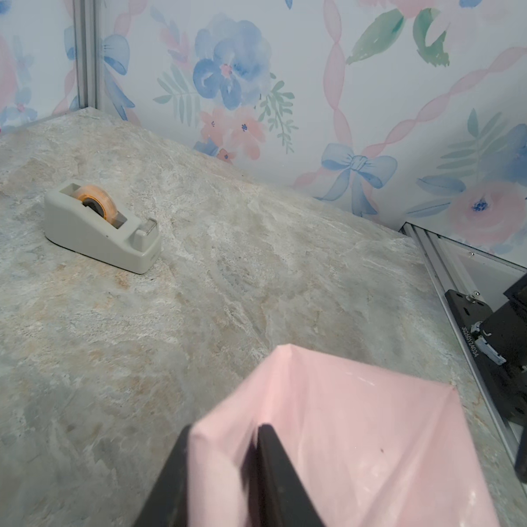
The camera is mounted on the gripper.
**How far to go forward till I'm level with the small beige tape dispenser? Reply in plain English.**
About 229 mm, forward only.

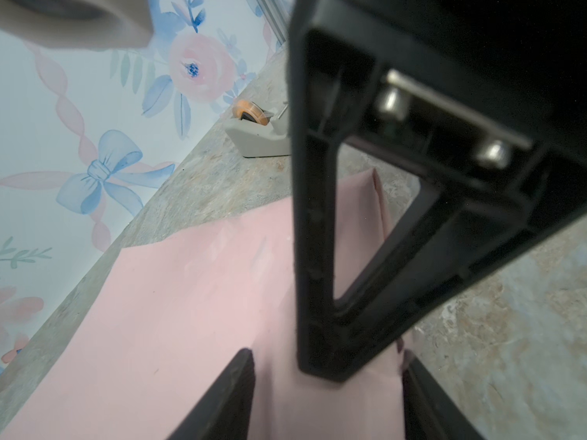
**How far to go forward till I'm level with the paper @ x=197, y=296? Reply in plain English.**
About 43 mm, forward only.

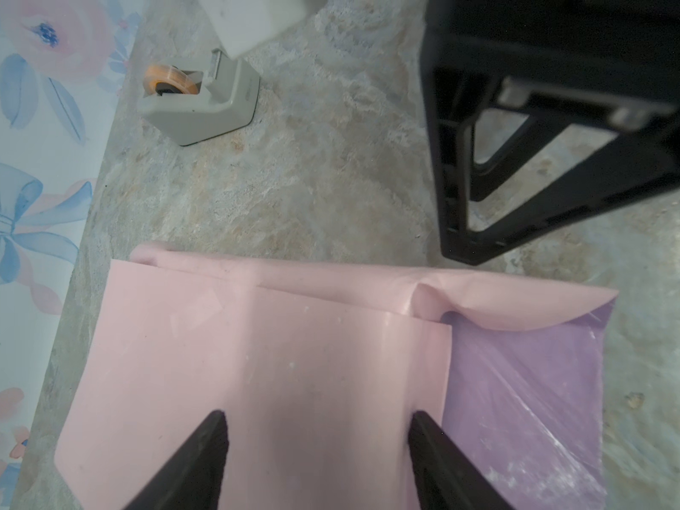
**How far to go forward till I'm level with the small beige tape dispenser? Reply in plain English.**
About 236 mm, forward only.

